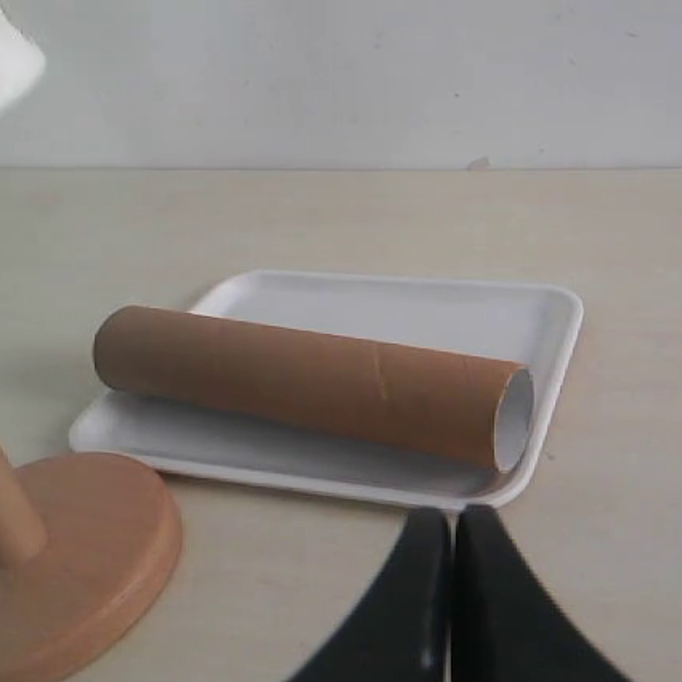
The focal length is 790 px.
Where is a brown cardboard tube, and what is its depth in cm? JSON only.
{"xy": [434, 401], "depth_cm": 36.1}
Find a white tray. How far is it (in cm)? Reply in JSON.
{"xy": [515, 321], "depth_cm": 49.6}
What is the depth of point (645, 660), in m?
0.299
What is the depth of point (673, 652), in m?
0.301
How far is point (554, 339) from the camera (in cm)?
47.2
